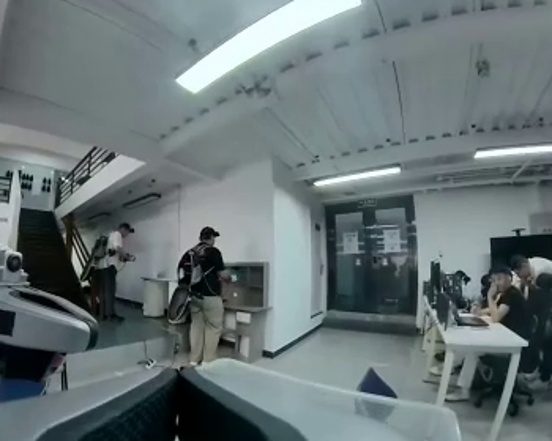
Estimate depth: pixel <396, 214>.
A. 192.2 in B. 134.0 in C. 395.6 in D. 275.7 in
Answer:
A
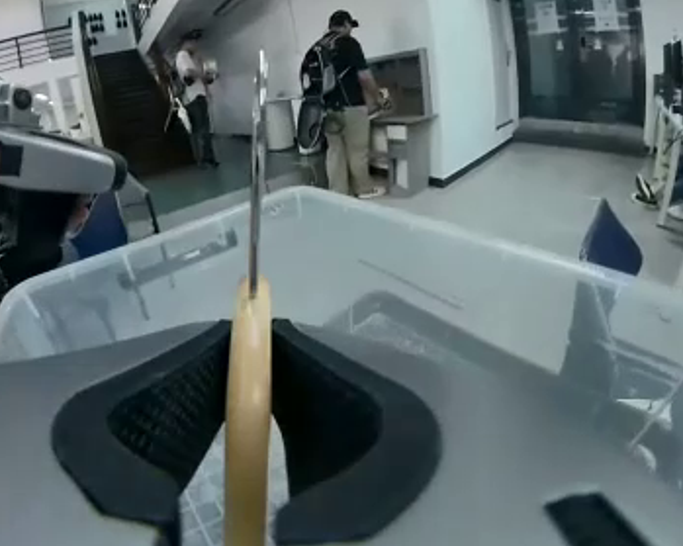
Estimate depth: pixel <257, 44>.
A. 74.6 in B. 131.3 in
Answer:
B
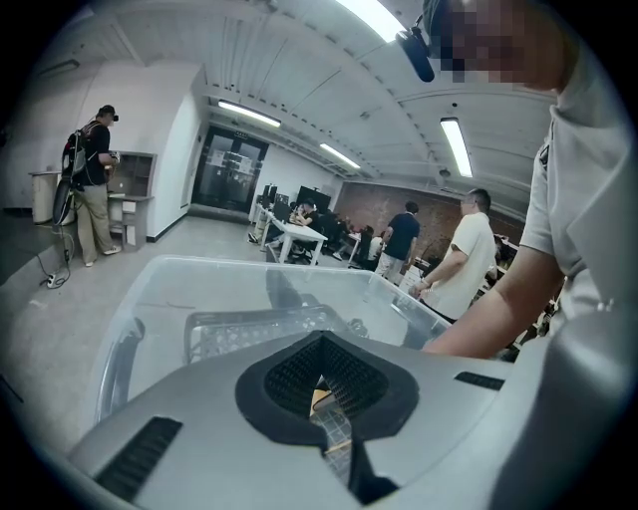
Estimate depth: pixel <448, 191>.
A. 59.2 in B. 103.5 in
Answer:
B
